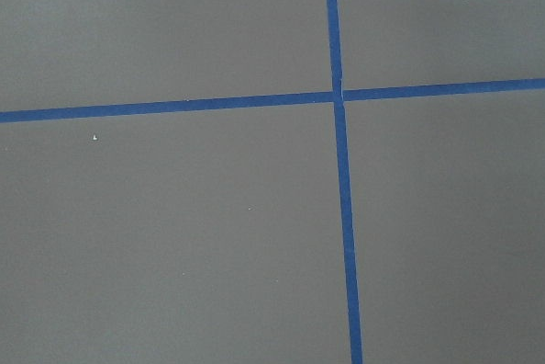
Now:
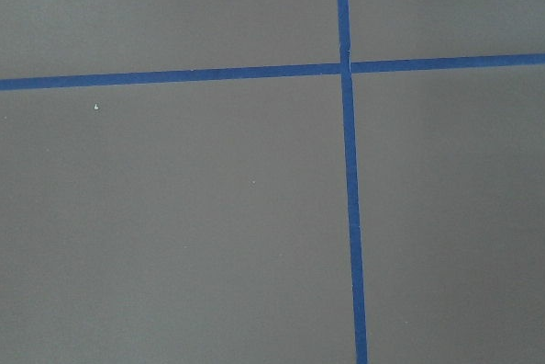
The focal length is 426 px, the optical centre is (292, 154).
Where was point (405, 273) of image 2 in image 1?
[400, 296]
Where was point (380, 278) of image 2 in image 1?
[375, 301]
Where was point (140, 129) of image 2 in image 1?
[138, 158]
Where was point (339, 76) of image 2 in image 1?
[331, 104]
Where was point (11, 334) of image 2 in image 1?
[13, 362]
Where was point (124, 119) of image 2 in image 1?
[122, 150]
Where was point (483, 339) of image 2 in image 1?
[478, 361]
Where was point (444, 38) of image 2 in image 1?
[433, 65]
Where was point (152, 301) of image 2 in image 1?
[152, 328]
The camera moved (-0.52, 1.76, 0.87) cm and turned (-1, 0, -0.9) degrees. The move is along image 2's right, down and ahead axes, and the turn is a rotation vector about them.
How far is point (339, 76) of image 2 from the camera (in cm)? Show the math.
In image 1: (331, 104)
Lens distortion: small
Without the rotation = (331, 104) rotated by (1, 0, 0.9) degrees = (332, 97)
Shift in y = 97 - 76 = 21 px
Pixels from centre = 97 - 154 = -57 px
Depth = (focal length · move down - pixels from centre · move ahead) / shift = (426 · 1.76 - (-57) · 0.87) / 21 = (749.76 - (-49.59)) / 21 = 799.35 / 21 = 38.1 cm
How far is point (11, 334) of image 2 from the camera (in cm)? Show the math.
In image 1: (13, 362)
Lens distortion: small
Without the rotation = (13, 362) rotated by (1, 0, 0.9) degrees = (12, 349)
Shift in y = 349 - 334 = 15 px
Pixels from centre = 349 - 154 = 195 px
Depth = (focal length · move down - pixels from centre · move ahead) / shift = (426 · 1.76 - 195 · 0.87) / 15 = (749.76 - 169.65) / 15 = 580.11 / 15 = 38.7 cm
